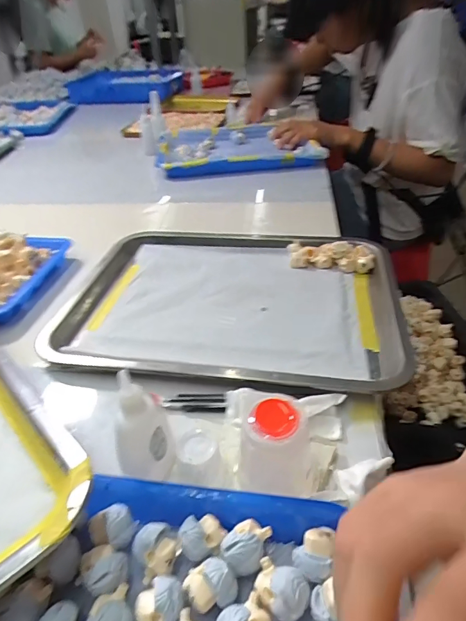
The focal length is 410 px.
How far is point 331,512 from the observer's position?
242mm

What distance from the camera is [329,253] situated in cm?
49.8

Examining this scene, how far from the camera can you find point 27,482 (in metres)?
0.250

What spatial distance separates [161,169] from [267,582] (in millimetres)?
703

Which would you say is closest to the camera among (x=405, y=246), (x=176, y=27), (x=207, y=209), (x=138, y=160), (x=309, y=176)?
(x=207, y=209)

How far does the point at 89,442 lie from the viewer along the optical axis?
313 millimetres

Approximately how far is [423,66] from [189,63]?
111.6 cm

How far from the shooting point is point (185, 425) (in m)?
0.334

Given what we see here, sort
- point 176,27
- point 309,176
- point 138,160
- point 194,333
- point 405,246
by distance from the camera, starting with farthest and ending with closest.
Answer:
1. point 176,27
2. point 405,246
3. point 138,160
4. point 309,176
5. point 194,333

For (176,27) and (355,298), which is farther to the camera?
(176,27)

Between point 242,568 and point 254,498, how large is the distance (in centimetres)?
3.8

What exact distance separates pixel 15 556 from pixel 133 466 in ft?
0.296

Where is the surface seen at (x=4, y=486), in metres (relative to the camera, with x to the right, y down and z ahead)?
(-0.141, 0.109, 0.252)

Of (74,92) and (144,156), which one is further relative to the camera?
(74,92)

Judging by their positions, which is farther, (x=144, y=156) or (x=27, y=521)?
(x=144, y=156)

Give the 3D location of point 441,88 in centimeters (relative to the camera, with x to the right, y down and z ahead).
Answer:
(41.6, -44.5, 81.5)

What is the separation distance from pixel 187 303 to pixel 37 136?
0.862 m

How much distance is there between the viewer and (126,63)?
5.313 feet

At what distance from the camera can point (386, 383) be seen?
33.2 centimetres

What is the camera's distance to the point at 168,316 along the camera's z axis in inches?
17.54

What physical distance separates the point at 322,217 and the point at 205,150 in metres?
0.311

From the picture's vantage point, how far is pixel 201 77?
1381mm

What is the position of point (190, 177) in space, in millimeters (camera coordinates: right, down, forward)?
(-82, -256, 785)
